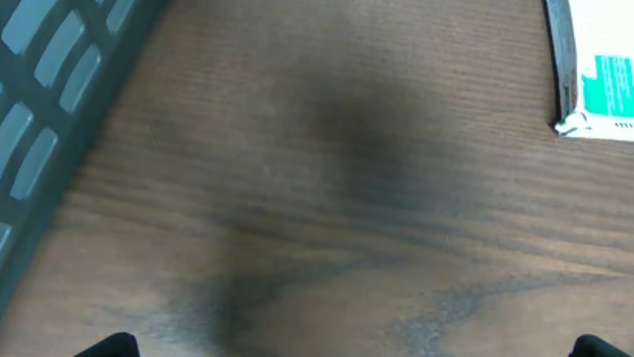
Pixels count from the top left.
how far the spot at pixel 391,311 from the spot at pixel 270,263
(Unit: m) Roughly is fine. -> 0.06m
The spot at pixel 16,300 and the spot at pixel 134,40: distance? (Unit: m) Roughly is fine. -> 0.12m
For the log: distance between the spot at pixel 460,342 and the spot at pixel 337,317? (Unit: m) Roughly is fine. -> 0.06m
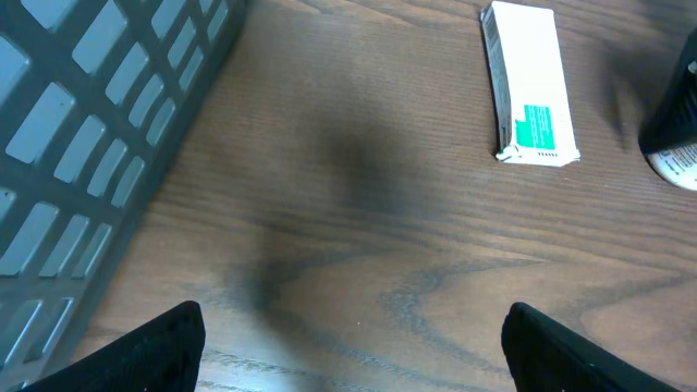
how far the spot at pixel 232,299 from the spot at pixel 555,289
(Unit: m) Roughly is fine. -> 0.21m
The spot at pixel 132,357 and the spot at pixel 56,331: distance? (Unit: m) Roughly is fine. -> 0.13m
For the log: distance between the spot at pixel 454,61 and the spot at pixel 572,68? (Unit: m) Roughly is fine. -> 0.10m
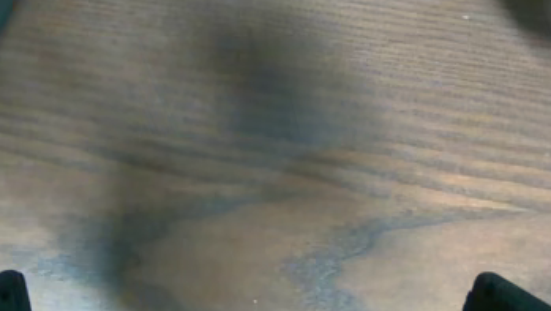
how far the spot at pixel 212,237 from the spot at pixel 112,305
(Unit: m) Roughly is fine. -> 0.05m
The spot at pixel 74,202 and the spot at pixel 403,74: distance? (Unit: m) Roughly is fine. -> 0.16m
For the log: distance between the spot at pixel 8,248 and the spot at pixel 112,155? (Unit: m) Roughly is fine. -> 0.06m
